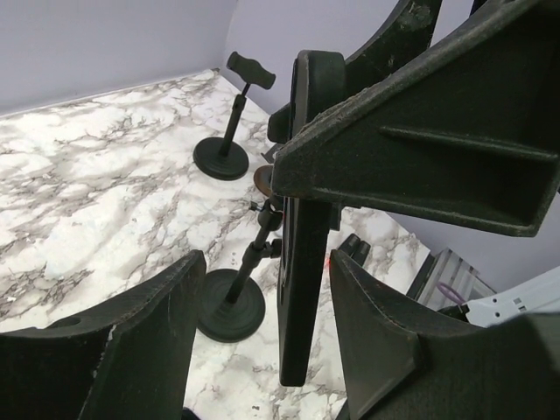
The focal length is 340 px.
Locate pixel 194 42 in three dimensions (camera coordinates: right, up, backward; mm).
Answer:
(-210, 409, -809)

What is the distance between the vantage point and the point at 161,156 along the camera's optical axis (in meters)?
0.65

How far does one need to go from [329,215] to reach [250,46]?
0.85 meters

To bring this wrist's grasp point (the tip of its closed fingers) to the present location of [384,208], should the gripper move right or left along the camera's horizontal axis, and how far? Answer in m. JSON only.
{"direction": "right", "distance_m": 0.039}

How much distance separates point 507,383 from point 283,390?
1.582 ft

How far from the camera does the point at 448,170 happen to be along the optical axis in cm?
10.5

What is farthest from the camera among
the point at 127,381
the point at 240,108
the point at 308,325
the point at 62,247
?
the point at 240,108

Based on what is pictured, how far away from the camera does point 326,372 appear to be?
505 millimetres

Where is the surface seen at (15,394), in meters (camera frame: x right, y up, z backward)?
(-0.037, -0.025, -0.047)

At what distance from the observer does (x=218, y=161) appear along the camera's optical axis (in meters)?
0.68

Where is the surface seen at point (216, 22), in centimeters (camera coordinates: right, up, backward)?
(-16.0, 46.2, -81.9)

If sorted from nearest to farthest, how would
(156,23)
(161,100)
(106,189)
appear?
1. (106,189)
2. (156,23)
3. (161,100)

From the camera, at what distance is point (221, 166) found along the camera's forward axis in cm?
67.1

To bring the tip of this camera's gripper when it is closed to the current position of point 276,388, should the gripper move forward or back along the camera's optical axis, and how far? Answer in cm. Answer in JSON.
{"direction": "forward", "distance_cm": 31.5}

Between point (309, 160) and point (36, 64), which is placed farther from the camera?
point (36, 64)

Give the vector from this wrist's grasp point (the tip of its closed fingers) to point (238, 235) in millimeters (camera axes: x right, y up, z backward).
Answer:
(-71, -19, -451)

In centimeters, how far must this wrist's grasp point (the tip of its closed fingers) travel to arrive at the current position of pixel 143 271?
40.3

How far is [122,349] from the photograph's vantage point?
70 millimetres

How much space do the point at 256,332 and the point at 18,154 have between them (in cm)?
46.8

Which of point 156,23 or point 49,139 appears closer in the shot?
point 49,139

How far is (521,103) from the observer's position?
0.324 ft

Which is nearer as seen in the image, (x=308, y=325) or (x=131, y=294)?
(x=131, y=294)

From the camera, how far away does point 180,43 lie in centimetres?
78.1

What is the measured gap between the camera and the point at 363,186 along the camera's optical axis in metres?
0.11

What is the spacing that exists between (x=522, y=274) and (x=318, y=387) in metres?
0.53

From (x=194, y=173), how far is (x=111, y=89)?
10.84 inches

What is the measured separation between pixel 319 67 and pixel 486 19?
4.5 centimetres
